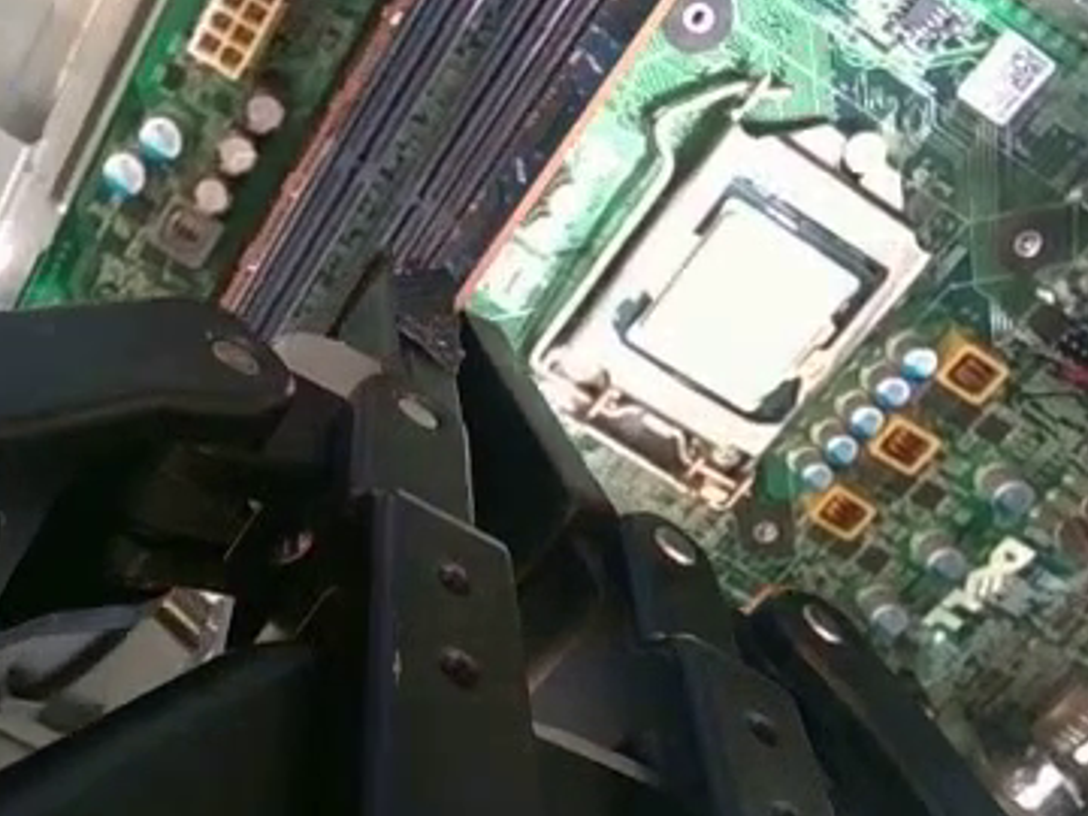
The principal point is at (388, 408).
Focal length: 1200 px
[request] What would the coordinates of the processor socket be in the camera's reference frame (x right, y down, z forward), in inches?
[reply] (2.7, -1.1, 8.7)
